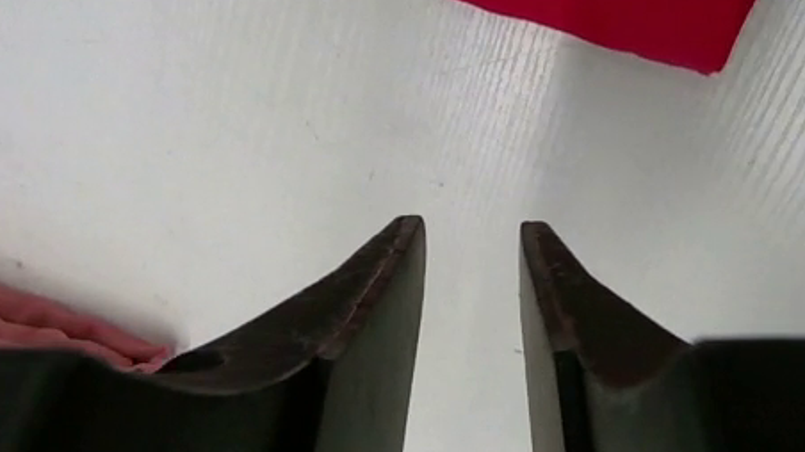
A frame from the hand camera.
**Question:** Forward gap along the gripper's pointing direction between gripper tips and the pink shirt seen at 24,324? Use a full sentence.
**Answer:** Along the tool axis, the pink shirt seen at 24,324 sits beyond the tool tip by 51 millimetres.

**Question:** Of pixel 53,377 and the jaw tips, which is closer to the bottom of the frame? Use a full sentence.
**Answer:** Pixel 53,377 is nearer the bottom of the frame than the jaw tips.

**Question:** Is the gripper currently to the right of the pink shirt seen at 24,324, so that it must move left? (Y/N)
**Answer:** Y

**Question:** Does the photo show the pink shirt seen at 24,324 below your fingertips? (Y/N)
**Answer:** Y.

